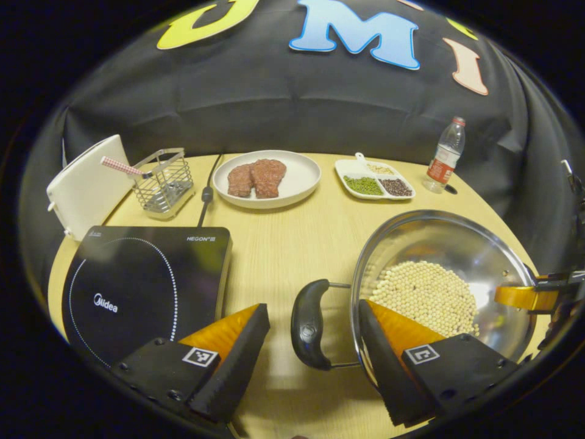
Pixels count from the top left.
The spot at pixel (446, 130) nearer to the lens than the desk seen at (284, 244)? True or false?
false

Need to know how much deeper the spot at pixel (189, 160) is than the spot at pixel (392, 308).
312 millimetres

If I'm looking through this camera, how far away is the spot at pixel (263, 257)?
246 millimetres

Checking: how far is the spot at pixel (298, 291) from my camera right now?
210 millimetres

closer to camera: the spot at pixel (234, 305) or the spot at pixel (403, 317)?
the spot at pixel (403, 317)

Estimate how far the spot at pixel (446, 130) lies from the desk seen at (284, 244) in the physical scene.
476 millimetres

